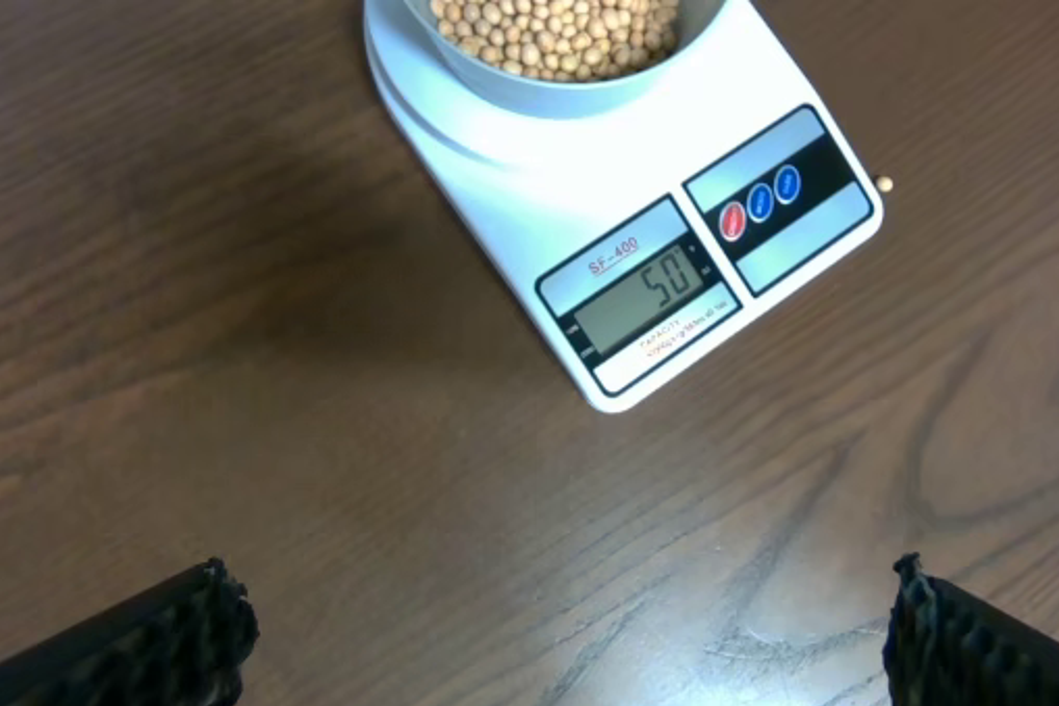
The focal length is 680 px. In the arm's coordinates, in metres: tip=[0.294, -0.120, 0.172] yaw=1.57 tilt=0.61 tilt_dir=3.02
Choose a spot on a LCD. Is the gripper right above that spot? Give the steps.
LCD: pixel (648, 282)
Spot straight below the gripper: (534, 527)
Error right in the picture ≈ 0.042 m
Error up in the picture ≈ 0.096 m
Picture right, in the arm's axes = (cos(yaw), sin(yaw)) = (cos(1.57), sin(1.57)) = (0.001, 1.000)
Picture up, in the arm's axes = (-sin(yaw), cos(yaw)) = (-1.000, 0.001)
Move = error right · picture right + error up · picture up = 0.042 · (0.001, 1.000) + 0.096 · (-1.000, 0.001) = (-0.096, 0.042) m
Goal = tip + move = (0.294, -0.120) + (-0.096, 0.042) = (0.198, -0.078) m
Distance to move = √((-0.096)² + 0.042²) = 0.105 m
Lined up (within 0.02 m)? 0.105 ≥ 0.02, so no
